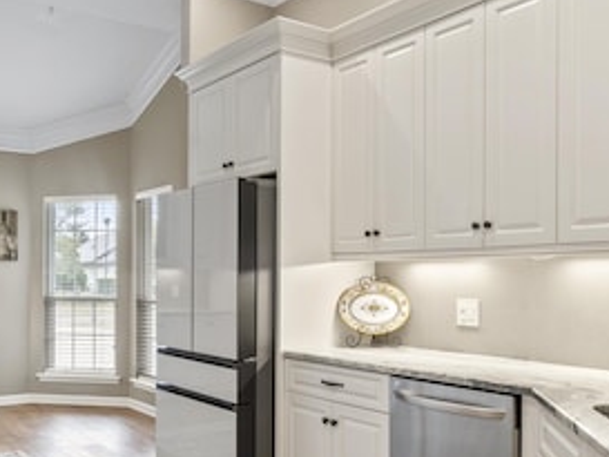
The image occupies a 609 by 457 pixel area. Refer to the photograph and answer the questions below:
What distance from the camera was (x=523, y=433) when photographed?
241 centimetres

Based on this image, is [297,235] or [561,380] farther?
[297,235]

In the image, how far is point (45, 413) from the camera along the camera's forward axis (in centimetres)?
636

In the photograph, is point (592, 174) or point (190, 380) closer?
point (592, 174)

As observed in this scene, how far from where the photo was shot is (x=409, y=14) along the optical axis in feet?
10.7

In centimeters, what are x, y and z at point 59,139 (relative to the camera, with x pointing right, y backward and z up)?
(-246, -709, 88)

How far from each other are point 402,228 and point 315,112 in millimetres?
811

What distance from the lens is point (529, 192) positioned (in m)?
2.75

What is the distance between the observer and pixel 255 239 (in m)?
3.50

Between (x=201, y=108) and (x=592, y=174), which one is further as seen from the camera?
(x=201, y=108)

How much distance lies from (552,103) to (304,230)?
1342 millimetres

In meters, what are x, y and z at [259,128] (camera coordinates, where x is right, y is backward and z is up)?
(-0.23, -3.65, 0.50)

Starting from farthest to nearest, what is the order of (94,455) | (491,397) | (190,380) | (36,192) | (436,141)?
(36,192) → (94,455) → (190,380) → (436,141) → (491,397)

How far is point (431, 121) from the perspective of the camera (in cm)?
316

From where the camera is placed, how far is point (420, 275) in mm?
3624

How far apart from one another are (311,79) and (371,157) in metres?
0.54

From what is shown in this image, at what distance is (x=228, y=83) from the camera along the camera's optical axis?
12.8 feet

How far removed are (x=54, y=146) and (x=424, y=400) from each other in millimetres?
5495

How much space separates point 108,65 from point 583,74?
4.52m

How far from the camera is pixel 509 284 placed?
3.22m

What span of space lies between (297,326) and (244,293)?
0.34m

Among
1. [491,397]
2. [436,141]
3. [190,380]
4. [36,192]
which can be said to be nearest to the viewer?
[491,397]

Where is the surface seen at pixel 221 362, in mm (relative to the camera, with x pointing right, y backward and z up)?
(-420, -3530, -680)
